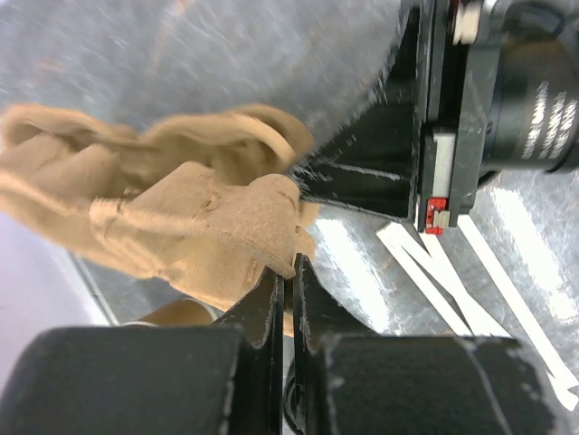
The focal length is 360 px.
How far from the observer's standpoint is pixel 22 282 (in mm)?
420

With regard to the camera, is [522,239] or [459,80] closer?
[459,80]

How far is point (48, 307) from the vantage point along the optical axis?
0.431 m

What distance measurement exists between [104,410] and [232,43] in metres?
0.365

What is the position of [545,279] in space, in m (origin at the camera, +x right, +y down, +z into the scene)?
(0.231, 0.056, 0.322)

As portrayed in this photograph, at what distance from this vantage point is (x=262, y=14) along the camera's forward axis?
0.331m

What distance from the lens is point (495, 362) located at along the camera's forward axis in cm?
3.2

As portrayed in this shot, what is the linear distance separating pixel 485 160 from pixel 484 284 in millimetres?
221

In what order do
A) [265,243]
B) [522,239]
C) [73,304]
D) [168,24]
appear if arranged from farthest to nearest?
[73,304], [168,24], [522,239], [265,243]

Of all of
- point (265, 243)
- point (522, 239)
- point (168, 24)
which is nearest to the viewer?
point (265, 243)

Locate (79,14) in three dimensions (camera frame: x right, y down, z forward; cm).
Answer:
(-22.5, -21.2, 36.6)

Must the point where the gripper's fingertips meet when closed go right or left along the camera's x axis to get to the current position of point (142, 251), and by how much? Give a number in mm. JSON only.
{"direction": "left", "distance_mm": 60}

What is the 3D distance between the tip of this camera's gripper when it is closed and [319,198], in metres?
0.062

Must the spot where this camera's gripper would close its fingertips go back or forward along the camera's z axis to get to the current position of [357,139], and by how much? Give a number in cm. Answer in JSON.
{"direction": "forward", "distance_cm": 2.4}

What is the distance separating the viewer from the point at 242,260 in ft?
0.493

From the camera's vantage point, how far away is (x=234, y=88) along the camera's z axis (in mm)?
348

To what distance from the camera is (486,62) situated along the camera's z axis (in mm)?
123

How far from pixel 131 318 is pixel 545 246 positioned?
0.440m

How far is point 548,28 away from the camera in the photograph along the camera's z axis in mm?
135

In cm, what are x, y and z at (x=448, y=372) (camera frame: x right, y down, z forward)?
(1.4, 1.4, 3.1)

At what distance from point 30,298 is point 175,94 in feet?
0.990

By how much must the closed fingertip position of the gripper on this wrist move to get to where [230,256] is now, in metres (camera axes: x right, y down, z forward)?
(-0.026, -0.003, 0.001)

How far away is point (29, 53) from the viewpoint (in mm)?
384

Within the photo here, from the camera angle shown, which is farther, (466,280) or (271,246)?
(466,280)

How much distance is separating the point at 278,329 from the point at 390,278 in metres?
0.291

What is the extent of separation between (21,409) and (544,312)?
0.398 m

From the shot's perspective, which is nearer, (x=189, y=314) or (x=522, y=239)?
(x=522, y=239)
